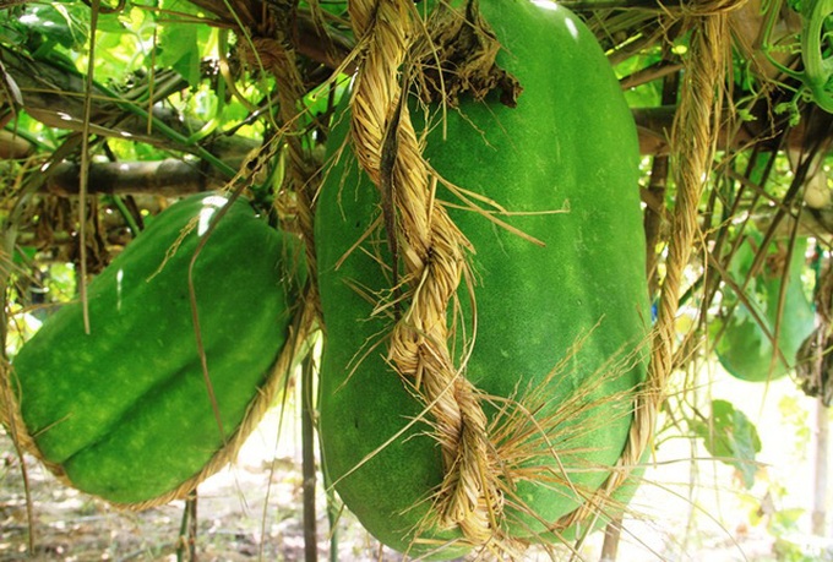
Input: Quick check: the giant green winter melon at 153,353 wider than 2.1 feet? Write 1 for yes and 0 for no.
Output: 0
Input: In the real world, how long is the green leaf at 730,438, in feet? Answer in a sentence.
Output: From one end to the other, the green leaf at 730,438 is roughly 0.5 feet.
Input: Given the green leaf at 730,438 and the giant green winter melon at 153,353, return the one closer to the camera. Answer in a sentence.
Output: Looking at the green leaf at 730,438 and the giant green winter melon at 153,353, the camera sits closer to the giant green winter melon.
